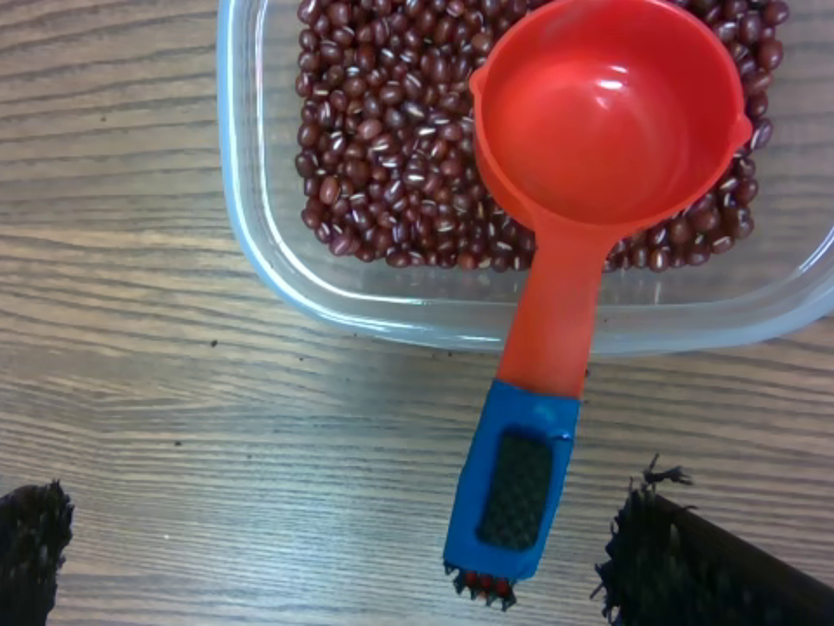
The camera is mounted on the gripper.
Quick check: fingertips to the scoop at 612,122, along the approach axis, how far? 9.2 cm
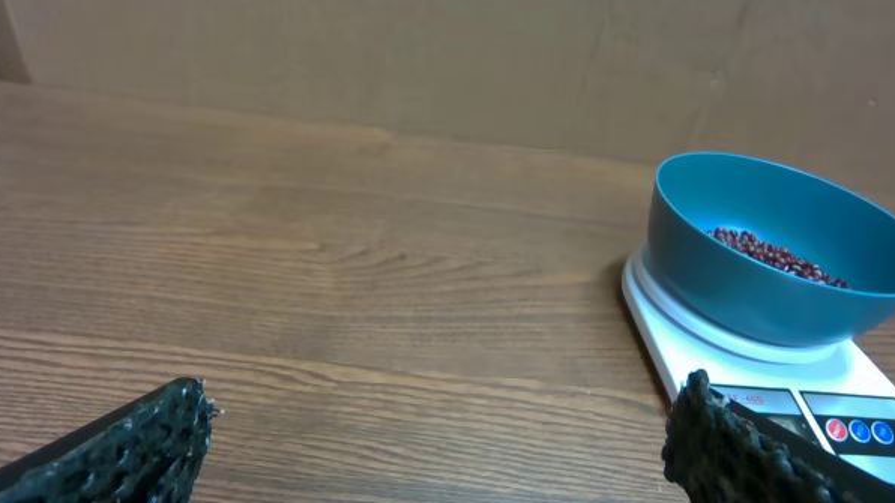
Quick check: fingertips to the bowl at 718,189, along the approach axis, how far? 30.0 cm
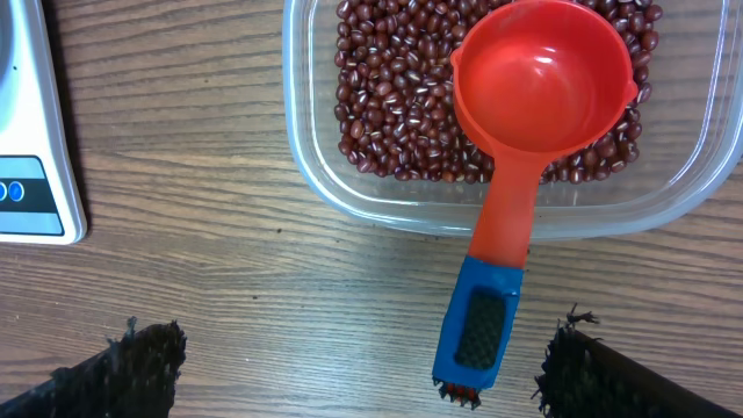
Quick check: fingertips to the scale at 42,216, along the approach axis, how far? 15.1 cm
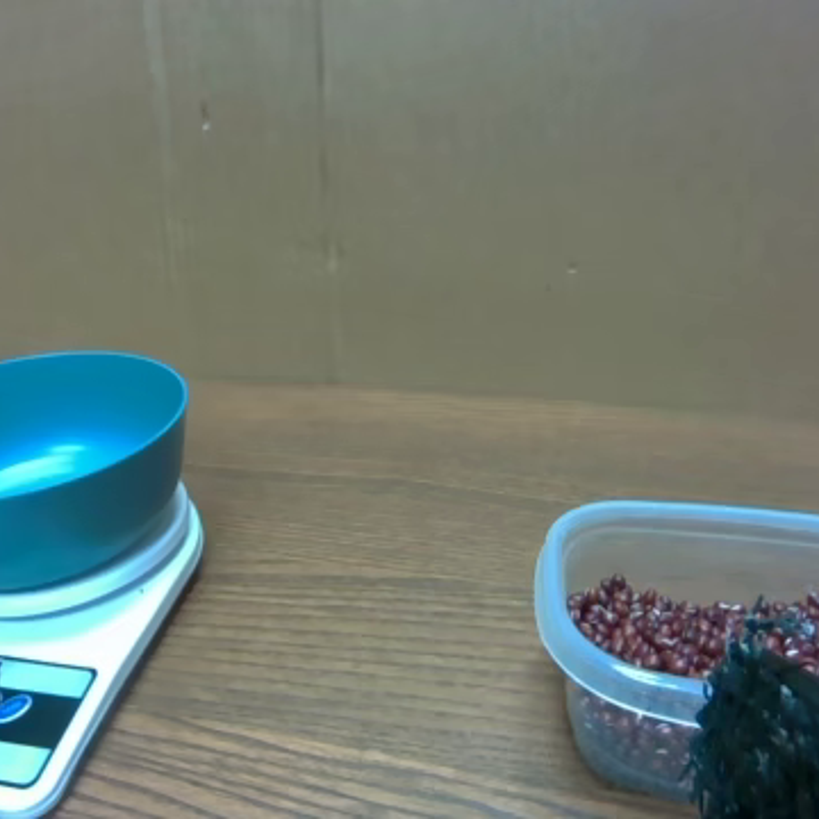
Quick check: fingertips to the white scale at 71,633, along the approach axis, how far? 19.4 cm
